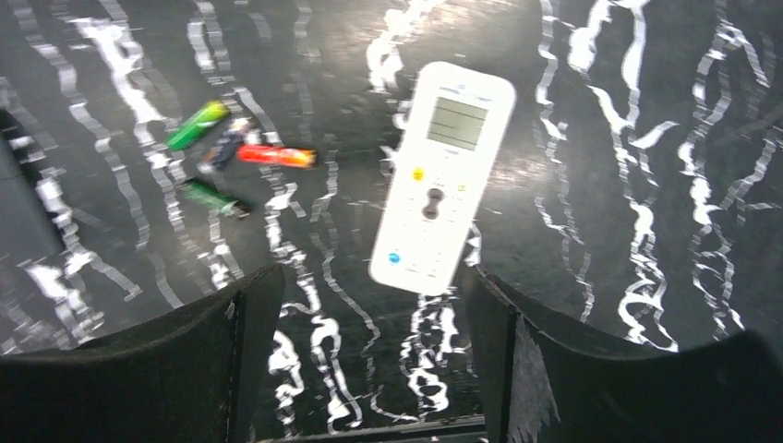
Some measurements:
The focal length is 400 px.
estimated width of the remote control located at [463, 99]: 0.051 m.
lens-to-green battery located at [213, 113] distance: 0.231 m.
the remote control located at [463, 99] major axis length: 0.130 m.
